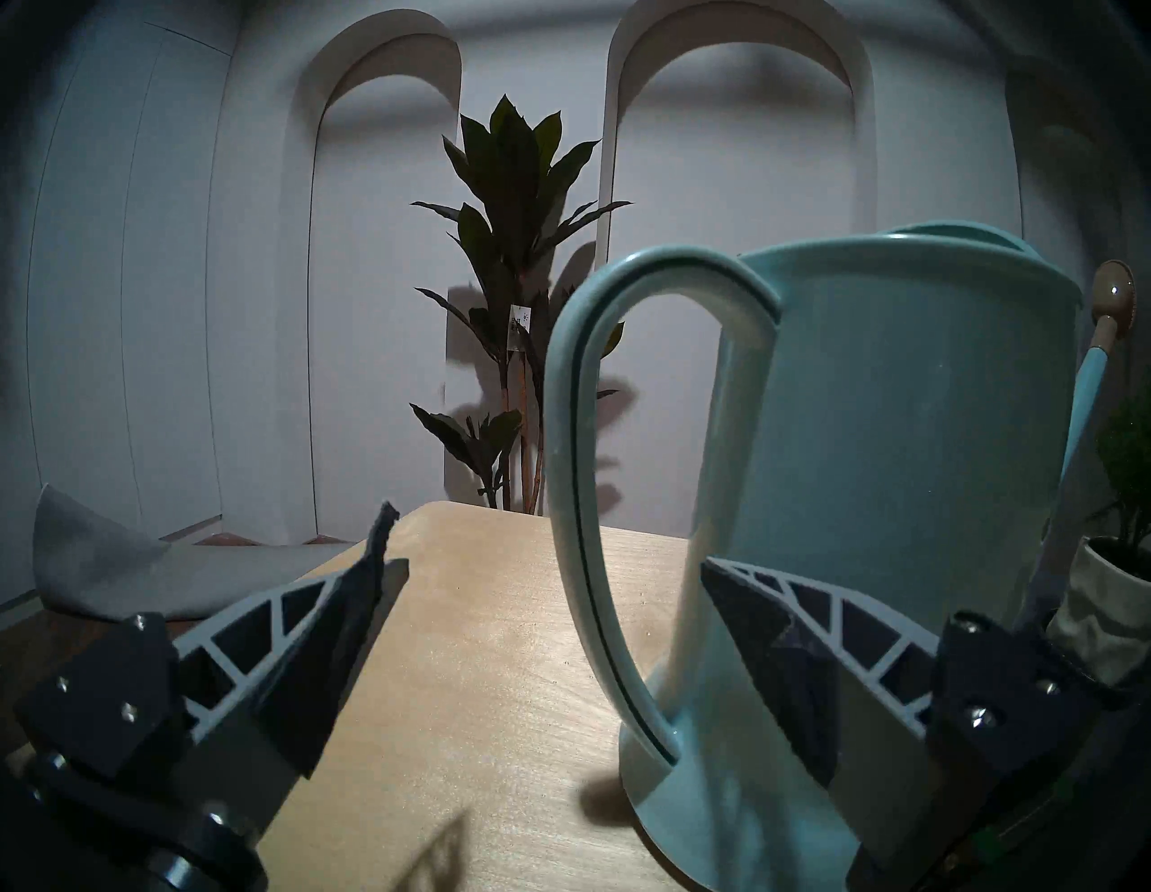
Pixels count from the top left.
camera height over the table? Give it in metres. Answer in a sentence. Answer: The lens's height over the table is 0.176m.
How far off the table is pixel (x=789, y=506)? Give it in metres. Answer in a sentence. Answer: Relative to the table, the height of pixel (x=789, y=506) is 0.141m.
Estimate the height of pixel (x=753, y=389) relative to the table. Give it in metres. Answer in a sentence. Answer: Relative to the table, the height of pixel (x=753, y=389) is 0.168m.
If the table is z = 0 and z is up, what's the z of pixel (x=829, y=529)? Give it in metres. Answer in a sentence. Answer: Pixel (x=829, y=529) is 0.139m above the table.
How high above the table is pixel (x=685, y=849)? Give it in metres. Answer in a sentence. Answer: Relative to the table, the height of pixel (x=685, y=849) is 0.020m.
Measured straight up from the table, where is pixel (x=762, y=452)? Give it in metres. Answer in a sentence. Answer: Relative to the table, the height of pixel (x=762, y=452) is 0.152m.
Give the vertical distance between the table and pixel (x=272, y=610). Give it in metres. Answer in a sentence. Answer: Relative to the table, the height of pixel (x=272, y=610) is 0.128m.
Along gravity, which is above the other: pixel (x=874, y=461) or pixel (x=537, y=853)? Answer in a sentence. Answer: Of pixel (x=874, y=461) and pixel (x=537, y=853), pixel (x=874, y=461) is higher.
